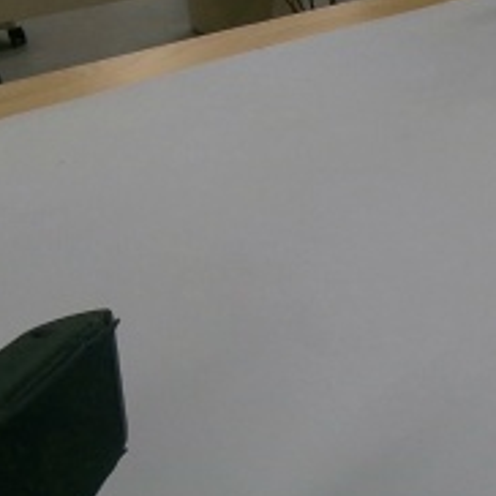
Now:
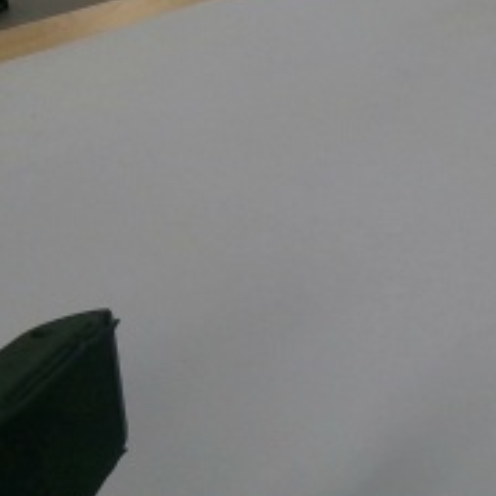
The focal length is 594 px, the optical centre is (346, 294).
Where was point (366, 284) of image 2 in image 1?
[367, 333]
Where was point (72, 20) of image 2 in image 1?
[97, 69]
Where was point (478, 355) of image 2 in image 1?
[468, 403]
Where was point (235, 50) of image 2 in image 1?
[251, 106]
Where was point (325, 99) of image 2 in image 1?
[333, 156]
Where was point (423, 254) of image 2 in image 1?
[420, 306]
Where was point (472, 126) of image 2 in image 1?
[469, 187]
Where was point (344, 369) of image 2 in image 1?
[345, 411]
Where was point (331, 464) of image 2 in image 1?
out of view
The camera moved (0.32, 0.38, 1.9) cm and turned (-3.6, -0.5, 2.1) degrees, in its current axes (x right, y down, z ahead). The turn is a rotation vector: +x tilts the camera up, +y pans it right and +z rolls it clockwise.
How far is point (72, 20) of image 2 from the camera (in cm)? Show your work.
In image 1: (97, 69)
Lens distortion: small
Corrected for the turn = (97, 69) rotated by (3.6, 0.5, -2.1) degrees = (88, 36)
Parallax in x = 88 - 72 = 16 px
Pixels from centre = 88 - 346 = -258 px
Depth = (focal length × move right - pixels from centre × move ahead) / parallax = (594 × 0.32 - (-258) × 1.9) / 16 = (190.08 - (-490.2)) / 16 = 680.28 / 16 = 42.5 cm
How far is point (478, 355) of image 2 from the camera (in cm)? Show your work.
In image 1: (468, 403)
Lens distortion: small
Corrected for the turn = (468, 403) rotated by (3.6, 0.5, -2.1) degrees = (475, 360)
Parallax in y = 360 - 355 = 5 px, too small to triangulate
Depth ≈ 19.5 cm
